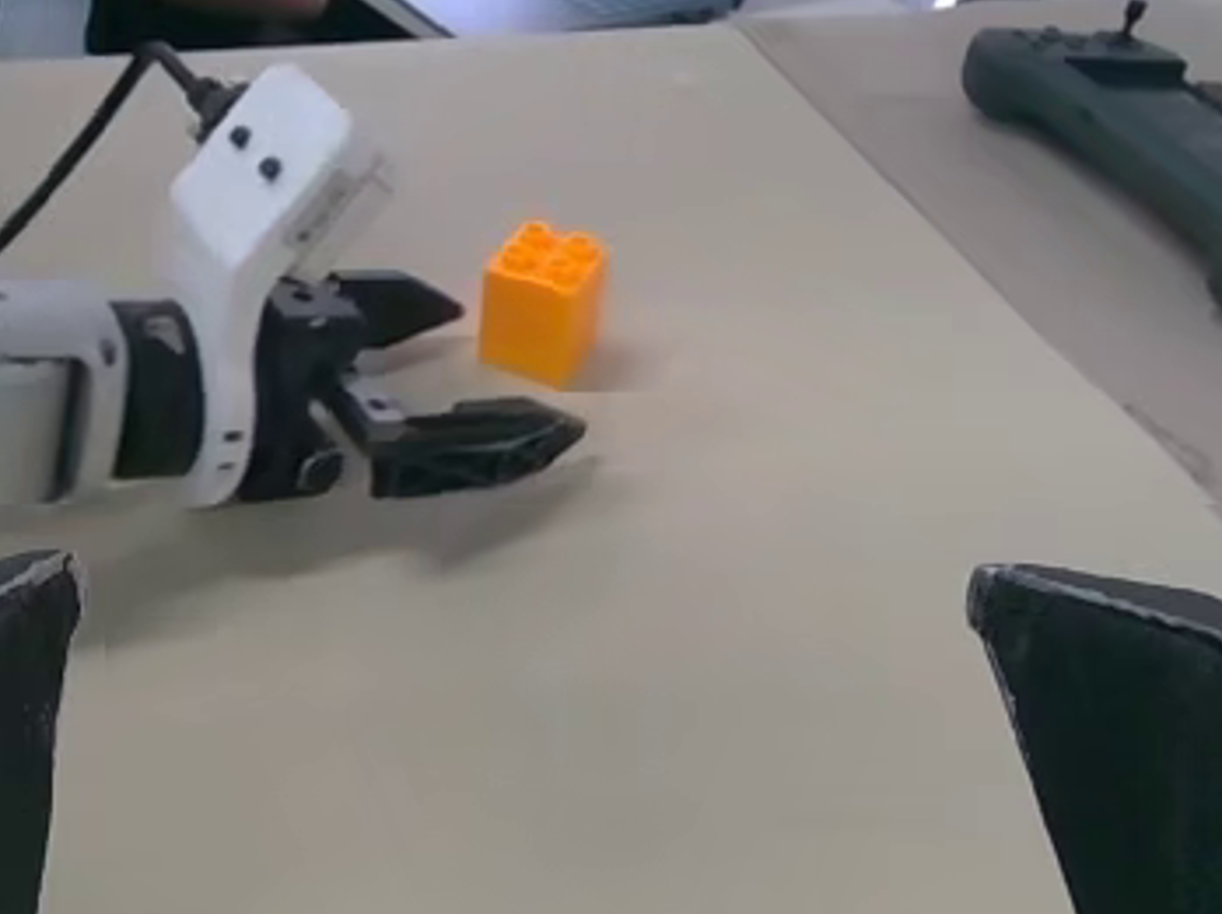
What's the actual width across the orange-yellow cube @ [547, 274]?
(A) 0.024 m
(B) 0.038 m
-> B
